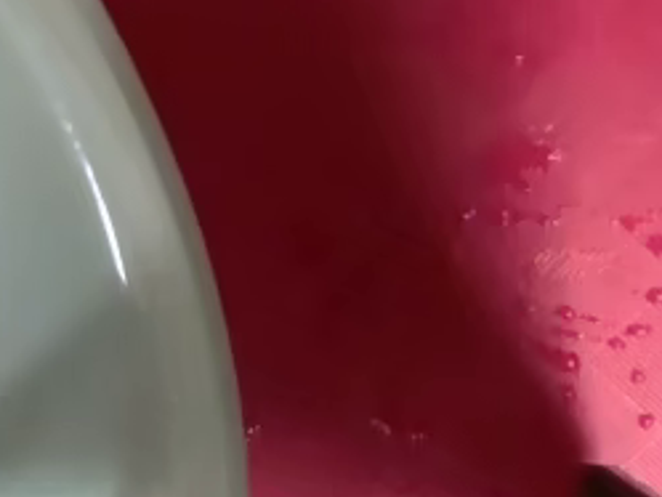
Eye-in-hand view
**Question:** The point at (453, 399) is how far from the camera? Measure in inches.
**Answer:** Approximately 3.8 in.

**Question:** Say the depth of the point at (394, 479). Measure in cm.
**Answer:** Approximately 10.1 cm.

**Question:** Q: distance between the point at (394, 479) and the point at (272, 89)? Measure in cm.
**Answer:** Approximately 4.7 cm.

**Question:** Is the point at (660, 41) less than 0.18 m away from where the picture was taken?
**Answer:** Yes.

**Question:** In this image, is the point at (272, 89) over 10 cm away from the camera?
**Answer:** No.

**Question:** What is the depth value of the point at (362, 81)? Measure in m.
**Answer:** Approximately 0.086 m.

